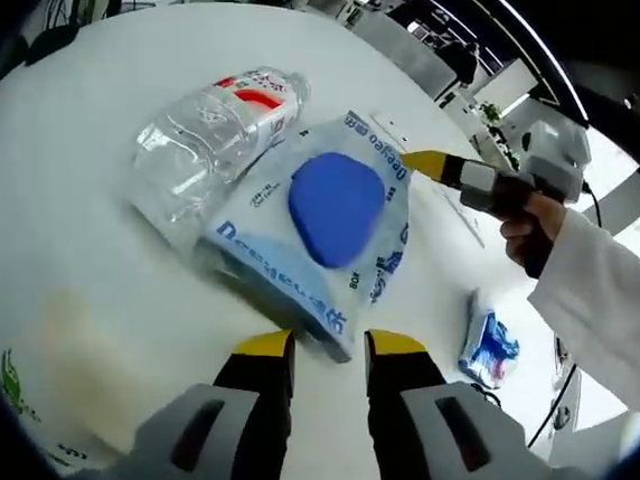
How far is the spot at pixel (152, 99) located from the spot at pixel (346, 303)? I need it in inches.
The vector from the spot at pixel (152, 99) to the spot at pixel (346, 303) has a length of 8.7 inches.
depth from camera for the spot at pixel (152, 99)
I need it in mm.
The z-distance from the camera to the spot at pixel (152, 99) is 132 millimeters.
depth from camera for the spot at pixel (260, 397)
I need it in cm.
The estimated depth of the spot at pixel (260, 397) from the camera is 6.6 centimeters.
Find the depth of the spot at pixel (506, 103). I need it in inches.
Relative to the camera, the spot at pixel (506, 103) sits at a depth of 133.3 inches.
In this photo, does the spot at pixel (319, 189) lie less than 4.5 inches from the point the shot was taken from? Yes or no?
No
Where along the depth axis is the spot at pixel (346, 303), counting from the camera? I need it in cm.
The range from the camera to the spot at pixel (346, 303) is 14.8 centimeters.
